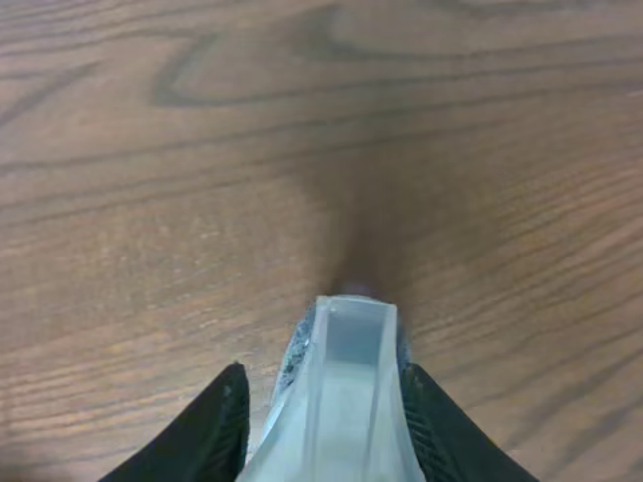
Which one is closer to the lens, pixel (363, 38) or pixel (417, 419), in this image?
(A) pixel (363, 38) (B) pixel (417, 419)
(B)
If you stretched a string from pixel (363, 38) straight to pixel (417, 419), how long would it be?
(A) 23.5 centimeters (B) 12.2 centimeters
(A)
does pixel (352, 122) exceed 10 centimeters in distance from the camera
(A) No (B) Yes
(B)
